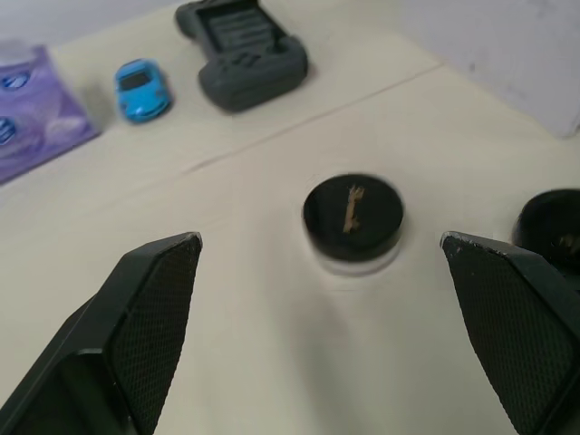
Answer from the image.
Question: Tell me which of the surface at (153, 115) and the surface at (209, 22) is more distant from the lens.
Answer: the surface at (209, 22)

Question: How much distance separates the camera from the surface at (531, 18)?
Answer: 20.9 cm

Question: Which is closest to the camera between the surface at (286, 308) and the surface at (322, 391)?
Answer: the surface at (322, 391)

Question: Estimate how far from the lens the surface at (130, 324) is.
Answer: 6.0 cm

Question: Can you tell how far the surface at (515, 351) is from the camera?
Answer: 6.9 cm

